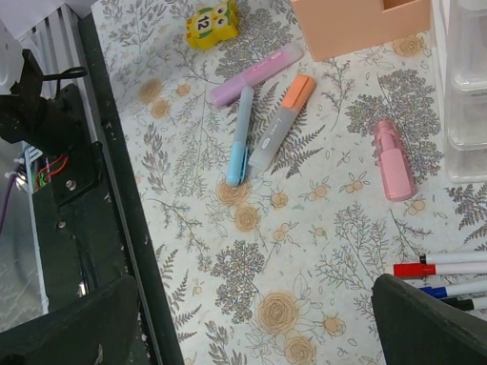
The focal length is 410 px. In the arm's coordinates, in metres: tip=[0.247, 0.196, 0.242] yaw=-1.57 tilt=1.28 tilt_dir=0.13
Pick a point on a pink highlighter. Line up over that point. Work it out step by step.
Pink highlighter: at (395, 171)
Going straight down, the gripper lands at: (361, 348)
Gap right in the image ~ 0.047 m
Gap up in the image ~ 0.155 m
Image right, in the arm's axes = (cos(yaw), sin(yaw)) = (cos(-1.57), sin(-1.57)) = (0.001, -1.000)
Image up, in the arm's axes = (-sin(yaw), cos(yaw)) = (1.000, 0.001)
Move = gap right * image right + gap up * image up = 0.047 * (0.001, -1.000) + 0.155 * (1.000, 0.001) = (0.155, -0.047) m
New position = tip + move = (0.247, 0.196) + (0.155, -0.047) = (0.402, 0.149) m
Length of the move = sqrt(0.155**2 + (-0.047)**2) = 0.162 m
Lined up before moving (within 0.02 m)? 0.162 >= 0.02, so no
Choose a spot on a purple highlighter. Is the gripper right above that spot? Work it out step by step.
Purple highlighter: at (224, 94)
Going straight down, the gripper lands at: (361, 348)
Gap right in the image ~ -0.129 m
Gap up in the image ~ 0.293 m
Image right, in the arm's axes = (cos(yaw), sin(yaw)) = (cos(-1.57), sin(-1.57)) = (0.001, -1.000)
Image up, in the arm's axes = (-sin(yaw), cos(yaw)) = (1.000, 0.001)
Move = gap right * image right + gap up * image up = -0.129 * (0.001, -1.000) + 0.293 * (1.000, 0.001) = (0.293, 0.129) m
New position = tip + move = (0.247, 0.196) + (0.293, 0.129) = (0.540, 0.325) m
Length of the move = sqrt(0.293**2 + 0.129**2) = 0.320 m
Lined up (within 0.02 m)? 0.320 >= 0.02, so no
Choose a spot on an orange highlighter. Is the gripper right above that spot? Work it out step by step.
Orange highlighter: at (302, 86)
Going straight down, the gripper lands at: (361, 348)
Gap right in the image ~ -0.034 m
Gap up in the image ~ 0.274 m
Image right, in the arm's axes = (cos(yaw), sin(yaw)) = (cos(-1.57), sin(-1.57)) = (0.001, -1.000)
Image up, in the arm's axes = (-sin(yaw), cos(yaw)) = (1.000, 0.001)
Move = gap right * image right + gap up * image up = -0.034 * (0.001, -1.000) + 0.274 * (1.000, 0.001) = (0.274, 0.034) m
New position = tip + move = (0.247, 0.196) + (0.274, 0.034) = (0.521, 0.230) m
Length of the move = sqrt(0.274**2 + 0.034**2) = 0.276 m
Lined up (within 0.02 m)? 0.276 >= 0.02, so no
